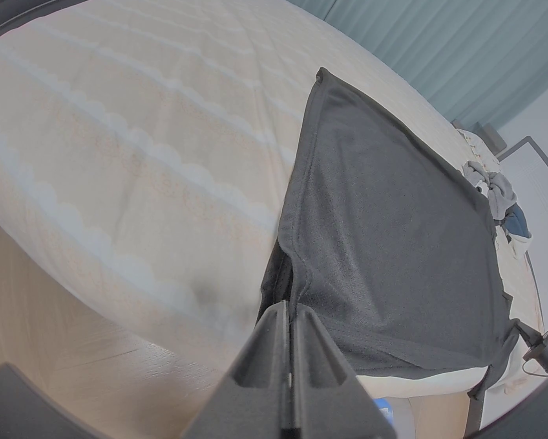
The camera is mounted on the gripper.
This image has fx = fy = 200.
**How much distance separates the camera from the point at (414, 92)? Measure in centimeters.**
Looks like 78.8 cm.

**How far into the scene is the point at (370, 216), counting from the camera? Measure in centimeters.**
19.1 cm, roughly.

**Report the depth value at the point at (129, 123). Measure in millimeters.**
The depth is 134 mm.

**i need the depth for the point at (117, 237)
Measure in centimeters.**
That's 10.7 cm.

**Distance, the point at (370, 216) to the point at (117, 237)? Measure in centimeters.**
Just about 20.8 cm.

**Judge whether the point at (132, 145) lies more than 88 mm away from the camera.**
yes

